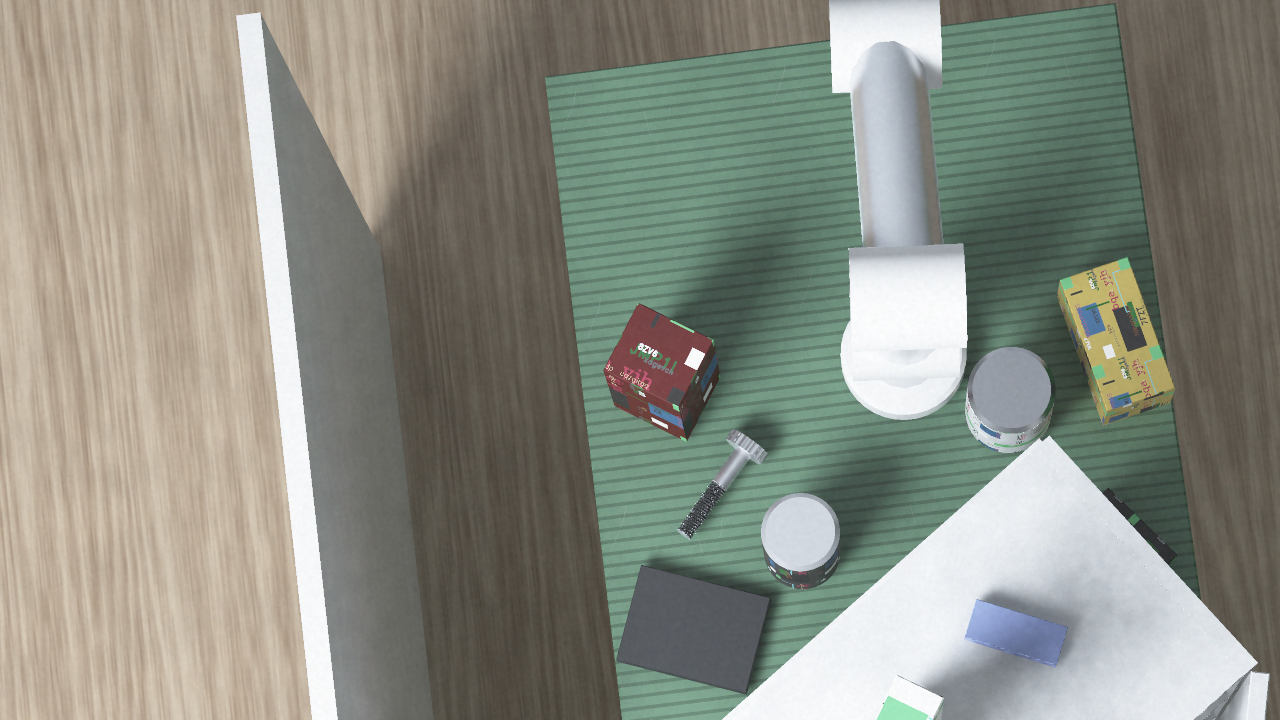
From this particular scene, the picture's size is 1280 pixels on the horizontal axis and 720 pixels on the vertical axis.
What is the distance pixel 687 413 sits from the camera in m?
4.04

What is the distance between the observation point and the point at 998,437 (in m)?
4.05

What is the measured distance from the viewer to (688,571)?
411.9cm

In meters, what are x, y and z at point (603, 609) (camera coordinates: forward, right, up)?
(4.802, -0.037, -0.250)

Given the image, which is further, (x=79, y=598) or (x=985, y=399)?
(x=79, y=598)

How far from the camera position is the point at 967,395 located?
4032mm

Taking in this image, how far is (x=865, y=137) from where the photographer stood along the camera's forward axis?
381.2cm

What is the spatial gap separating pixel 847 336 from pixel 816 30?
0.85 metres

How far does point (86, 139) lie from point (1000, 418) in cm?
127.8

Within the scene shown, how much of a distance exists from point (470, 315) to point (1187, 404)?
2.389ft

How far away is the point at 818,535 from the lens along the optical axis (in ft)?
13.11

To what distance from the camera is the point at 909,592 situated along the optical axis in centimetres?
352.6

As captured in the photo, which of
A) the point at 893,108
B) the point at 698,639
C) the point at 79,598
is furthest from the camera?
the point at 79,598

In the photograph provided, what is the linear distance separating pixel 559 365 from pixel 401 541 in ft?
0.95

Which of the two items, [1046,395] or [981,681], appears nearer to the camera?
[981,681]

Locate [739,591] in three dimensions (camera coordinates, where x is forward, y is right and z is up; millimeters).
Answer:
(4093, 85, -197)

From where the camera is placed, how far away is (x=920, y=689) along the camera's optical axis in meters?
3.33
